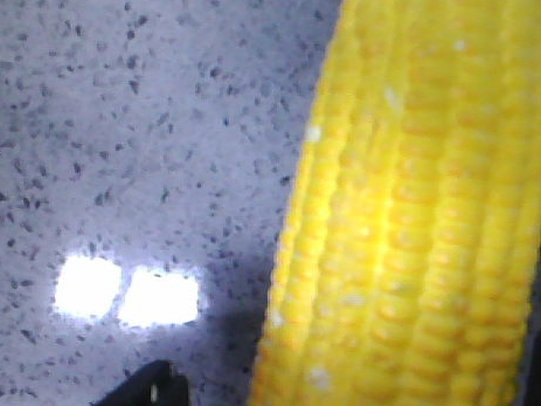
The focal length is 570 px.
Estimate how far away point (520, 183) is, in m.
0.101
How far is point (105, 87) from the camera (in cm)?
13.7
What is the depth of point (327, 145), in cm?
10.3
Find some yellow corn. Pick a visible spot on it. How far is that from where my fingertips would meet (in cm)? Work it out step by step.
Where the fingertips would meet: at (358, 398), depth ≈ 11.7 cm
Yellow corn: at (382, 387), depth ≈ 9.9 cm
Forward = object depth - fingertip depth = 9.9 - 11.7 = -1.8 cm
Right of the fingertips ≈ 0.4 cm
Down from the fingertips ≈ -0.7 cm
Distance = √(forward² + right² + down²) = √((-1.8)² + 0.4² + (-0.7)²) = 2.0 cm
